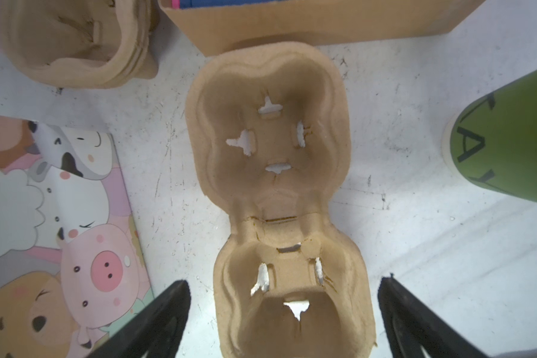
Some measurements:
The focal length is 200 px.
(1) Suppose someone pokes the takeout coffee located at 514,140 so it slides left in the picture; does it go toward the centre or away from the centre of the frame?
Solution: toward the centre
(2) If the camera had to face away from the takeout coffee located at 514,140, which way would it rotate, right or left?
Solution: left
